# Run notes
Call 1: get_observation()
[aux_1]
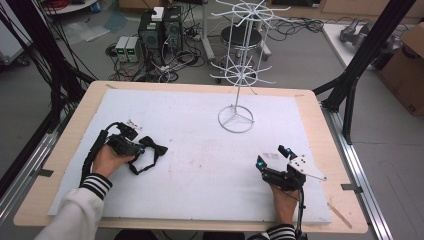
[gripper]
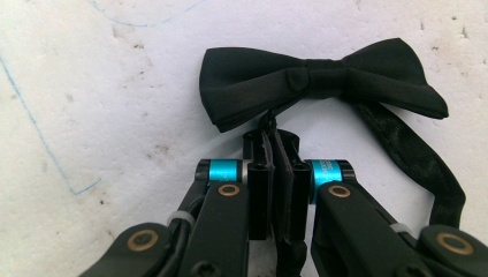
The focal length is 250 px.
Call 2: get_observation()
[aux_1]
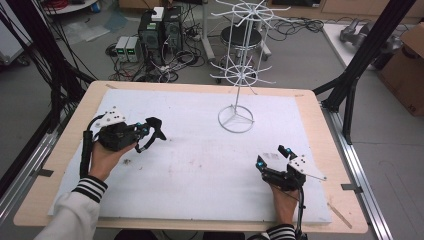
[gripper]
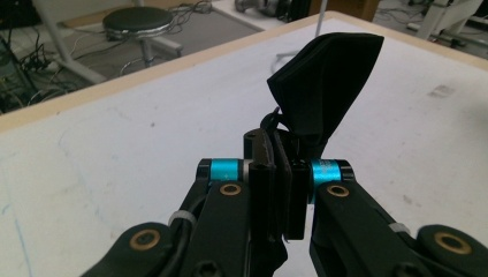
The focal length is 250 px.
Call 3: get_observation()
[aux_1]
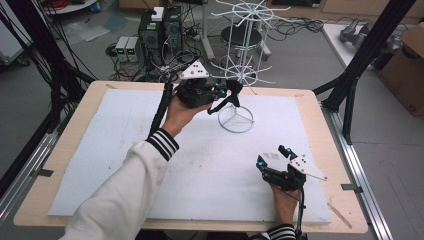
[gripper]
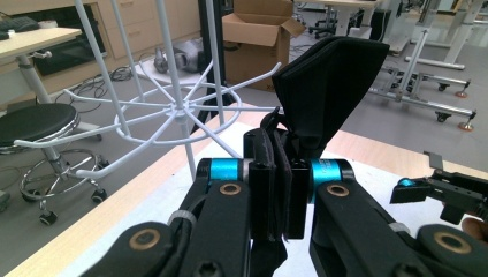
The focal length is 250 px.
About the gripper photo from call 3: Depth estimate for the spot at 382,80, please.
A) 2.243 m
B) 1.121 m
A) 2.243 m
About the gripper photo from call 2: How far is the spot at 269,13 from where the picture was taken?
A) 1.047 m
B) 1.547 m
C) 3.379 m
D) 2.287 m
D) 2.287 m
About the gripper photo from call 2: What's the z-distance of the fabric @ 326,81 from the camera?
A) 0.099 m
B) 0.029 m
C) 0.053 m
A) 0.099 m
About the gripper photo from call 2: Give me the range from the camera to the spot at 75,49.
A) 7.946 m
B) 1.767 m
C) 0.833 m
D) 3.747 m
B) 1.767 m
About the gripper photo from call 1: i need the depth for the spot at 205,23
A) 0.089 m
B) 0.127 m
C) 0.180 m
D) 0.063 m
B) 0.127 m
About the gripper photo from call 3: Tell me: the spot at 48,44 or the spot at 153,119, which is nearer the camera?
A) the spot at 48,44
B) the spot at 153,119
A) the spot at 48,44
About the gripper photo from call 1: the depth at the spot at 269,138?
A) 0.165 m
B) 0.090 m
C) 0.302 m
B) 0.090 m
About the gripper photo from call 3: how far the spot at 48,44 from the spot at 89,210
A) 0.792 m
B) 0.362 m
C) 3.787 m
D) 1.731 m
A) 0.792 m
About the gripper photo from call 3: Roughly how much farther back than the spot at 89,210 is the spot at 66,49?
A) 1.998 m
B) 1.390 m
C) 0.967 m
C) 0.967 m
